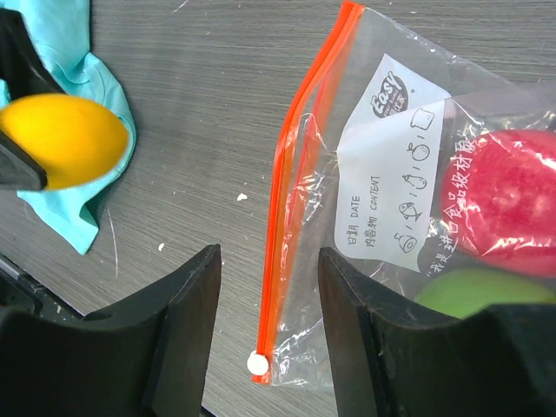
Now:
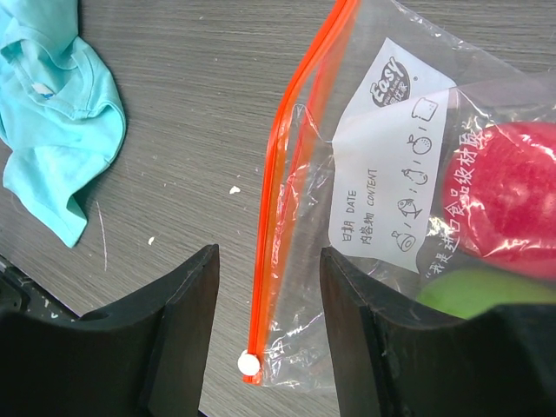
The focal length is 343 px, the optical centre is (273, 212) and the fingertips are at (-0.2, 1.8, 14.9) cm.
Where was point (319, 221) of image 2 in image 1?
[324, 226]
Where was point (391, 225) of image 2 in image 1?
[393, 228]
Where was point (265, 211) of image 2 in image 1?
[273, 217]
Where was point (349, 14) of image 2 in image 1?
[349, 32]
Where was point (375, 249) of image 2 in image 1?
[379, 251]
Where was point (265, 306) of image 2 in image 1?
[274, 308]
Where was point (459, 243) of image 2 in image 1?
[457, 244]
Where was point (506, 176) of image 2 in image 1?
[499, 180]
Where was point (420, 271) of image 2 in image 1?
[421, 270]
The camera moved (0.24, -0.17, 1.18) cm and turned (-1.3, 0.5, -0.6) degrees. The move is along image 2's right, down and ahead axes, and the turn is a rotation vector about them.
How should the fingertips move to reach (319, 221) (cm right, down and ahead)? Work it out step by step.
Match in image 1: (324, 226)
Lens distortion: small
Corrected for the turn = (324, 226) rotated by (1.3, -0.5, 0.6) degrees = (321, 219)
Parallax in x = 321 - 319 = 2 px, too small to triangulate
Estimated depth ≈ 20.3 cm
Right of the camera = (x - centre x) × depth / focal length = (319 - 273) × 20.3 / 343 = 2.7 cm
Down from the camera = (y - centre y) × depth / focal length = (221 - 212) × 20.3 / 343 = 0.5 cm
Offset = (right, down, depth) - fingertips = (2.7, 0.5, 20.3) - (-0.2, 1.8, 14.9) = (2.9, -1.3, 5.4) cm
Is that point where the fingertips would close? no
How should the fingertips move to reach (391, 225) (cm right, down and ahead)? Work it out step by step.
Match in image 1: (393, 228)
Lens distortion: small
Corrected for the turn = (393, 228) rotated by (1.3, -0.5, 0.6) degrees = (389, 221)
Parallax in y = 221 - 225 = -4 px, too small to triangulate
Estimated depth ≈ 18.4 cm
Right of the camera = (x - centre x) × depth / focal length = (391 - 273) × 18.4 / 343 = 6.3 cm
Down from the camera = (y - centre y) × depth / focal length = (225 - 212) × 18.4 / 343 = 0.7 cm
Offset = (right, down, depth) - fingertips = (6.3, 0.7, 18.4) - (-0.2, 1.8, 14.9) = (6.5, -1.1, 3.5) cm
Is that point where the fingertips would close? no
